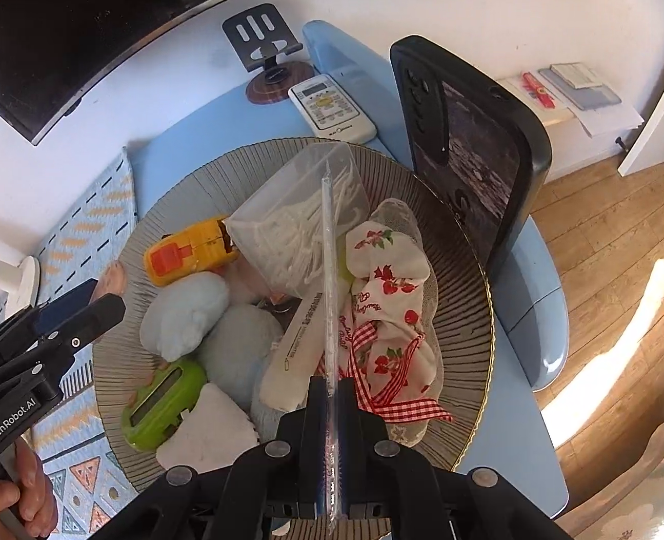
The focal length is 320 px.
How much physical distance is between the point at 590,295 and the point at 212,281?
116.3 centimetres

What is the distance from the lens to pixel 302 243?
0.18 meters

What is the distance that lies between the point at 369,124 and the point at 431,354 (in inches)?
8.70

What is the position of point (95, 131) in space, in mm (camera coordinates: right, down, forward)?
(-330, -209, 323)

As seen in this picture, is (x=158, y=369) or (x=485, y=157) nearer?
(x=485, y=157)

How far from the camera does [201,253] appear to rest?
18.4cm

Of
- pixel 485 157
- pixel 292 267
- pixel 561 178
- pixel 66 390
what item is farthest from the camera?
pixel 561 178

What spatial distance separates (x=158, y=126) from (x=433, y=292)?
0.44 metres

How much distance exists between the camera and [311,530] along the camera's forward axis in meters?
0.13

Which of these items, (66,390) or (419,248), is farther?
(66,390)

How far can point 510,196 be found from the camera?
0.10m

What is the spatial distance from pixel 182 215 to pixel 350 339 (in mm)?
169

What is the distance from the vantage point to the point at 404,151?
0.24 metres

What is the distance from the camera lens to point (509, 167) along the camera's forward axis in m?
0.09

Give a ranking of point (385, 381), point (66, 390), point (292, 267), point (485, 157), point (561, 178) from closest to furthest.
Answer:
point (485, 157)
point (385, 381)
point (292, 267)
point (66, 390)
point (561, 178)

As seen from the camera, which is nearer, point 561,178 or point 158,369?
point 158,369

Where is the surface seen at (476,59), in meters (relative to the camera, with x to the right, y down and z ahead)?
(0.268, -0.408, 0.456)

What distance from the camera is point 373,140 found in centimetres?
28.2

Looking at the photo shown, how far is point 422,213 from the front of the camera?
0.582 ft

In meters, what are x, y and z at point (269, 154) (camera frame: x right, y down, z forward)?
(-0.045, -0.084, 0.216)

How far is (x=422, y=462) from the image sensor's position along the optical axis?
0.07 metres

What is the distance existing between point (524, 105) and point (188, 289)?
0.618 ft

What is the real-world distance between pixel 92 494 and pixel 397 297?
38.6 centimetres
